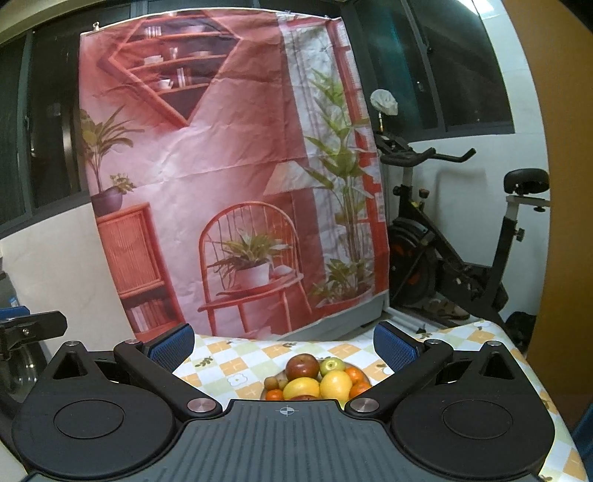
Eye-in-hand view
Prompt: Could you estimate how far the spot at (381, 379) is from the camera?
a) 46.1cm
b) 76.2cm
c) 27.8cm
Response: a

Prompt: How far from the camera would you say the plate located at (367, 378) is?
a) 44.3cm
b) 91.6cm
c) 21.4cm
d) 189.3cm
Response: a

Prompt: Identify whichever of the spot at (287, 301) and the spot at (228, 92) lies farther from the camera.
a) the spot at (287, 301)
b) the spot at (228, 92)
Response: a

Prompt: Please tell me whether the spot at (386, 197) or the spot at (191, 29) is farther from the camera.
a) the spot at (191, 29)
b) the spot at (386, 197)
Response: b

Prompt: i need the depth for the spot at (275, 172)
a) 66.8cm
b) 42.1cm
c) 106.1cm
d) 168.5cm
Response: c

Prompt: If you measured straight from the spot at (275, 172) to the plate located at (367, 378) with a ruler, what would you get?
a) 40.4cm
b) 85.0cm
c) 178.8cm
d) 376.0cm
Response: b

